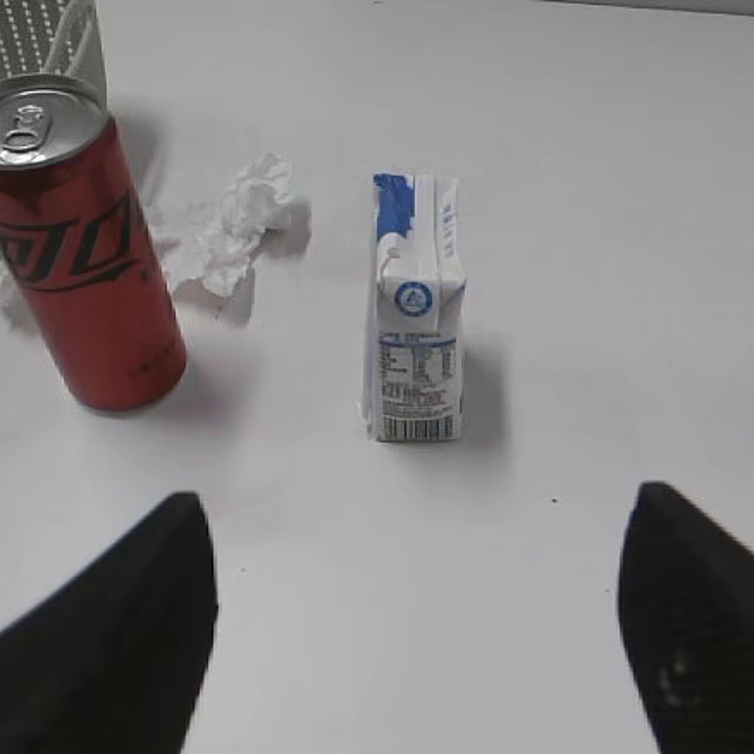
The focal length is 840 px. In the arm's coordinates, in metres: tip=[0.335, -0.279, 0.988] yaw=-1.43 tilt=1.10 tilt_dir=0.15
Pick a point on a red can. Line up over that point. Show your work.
Red can: at (40, 159)
Going straight down, the gripper lands: below the image
Offset right in the image ≈ -0.125 m
Offset up in the image ≈ 0.184 m
Image right, in the arm's axes = (cos(yaw), sin(yaw)) = (cos(-1.43), sin(-1.43)) = (0.140, -0.990)
Image up, in the arm's axes = (-sin(yaw), cos(yaw)) = (0.990, 0.140)
Move = offset right · image right + offset up · image up = -0.125 · (0.140, -0.990) + 0.184 · (0.990, 0.140) = (0.165, 0.150) m
Target = tip + move = (0.335, -0.279) + (0.165, 0.150) = (0.500, -0.129) m
Length of the move = √(0.165² + 0.150²) = 0.223 m
Lined up before the move (within 0.02 m)? 0.223 ≥ 0.02, so no
